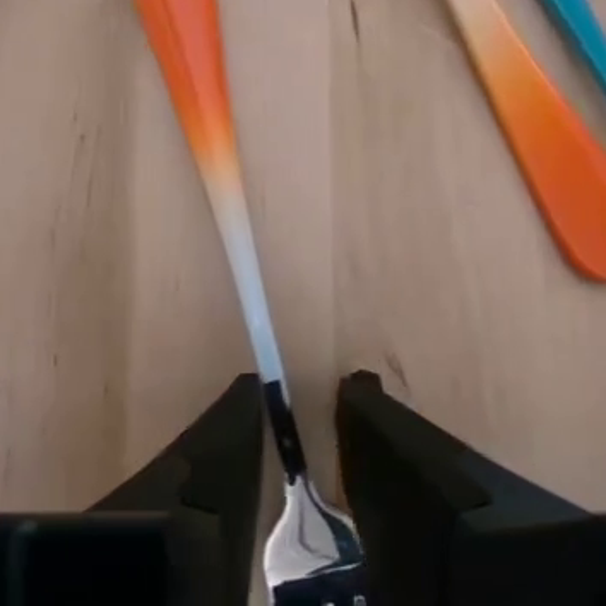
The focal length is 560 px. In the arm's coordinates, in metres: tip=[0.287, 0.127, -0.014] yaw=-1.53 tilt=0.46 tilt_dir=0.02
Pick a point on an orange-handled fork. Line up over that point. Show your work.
Orange-handled fork: at (312, 546)
Going straight down, the gripper lands at: (308, 396)
Gap right in the image ≈ 0.001 m
Gap up in the image ≈ -0.027 m
Image right, in the arm's axes = (cos(yaw), sin(yaw)) = (cos(-1.53), sin(-1.53)) = (0.041, -0.999)
Image up, in the arm's axes = (-sin(yaw), cos(yaw)) = (0.999, 0.041)
Move = gap right × image right + gap up × image up = 0.001 × (0.041, -0.999) + (-0.027) × (0.999, 0.041) = (-0.027, -0.002) m
Goal = tip + move = (0.287, 0.127) + (-0.027, -0.002) = (0.260, 0.125) m
Distance to move = √((-0.027)² + (-0.002)²) = 0.027 m
Lined up to begin with (within 0.02 m)? 0.027 ≥ 0.02, so no
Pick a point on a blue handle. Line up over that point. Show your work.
Blue handle: at (589, 41)
Going straight down, the gripper lands at: (308, 396)
Gap right in the image ≈ 0.058 m
Gap up in the image ≈ 0.072 m
Image right, in the arm's axes = (cos(yaw), sin(yaw)) = (cos(-1.53), sin(-1.53)) = (0.041, -0.999)
Image up, in the arm's axes = (-sin(yaw), cos(yaw)) = (0.999, 0.041)
Move = gap right × image right + gap up × image up = 0.058 × (0.041, -0.999) + 0.072 × (0.999, 0.041) = (0.074, -0.055) m
Goal = tip + move = (0.287, 0.127) + (0.074, -0.055) = (0.361, 0.072) m
Distance to move = √(0.074² + (-0.055)²) = 0.092 m
Lined up to begin with (within 0.02 m)? 0.092 ≥ 0.02, so no
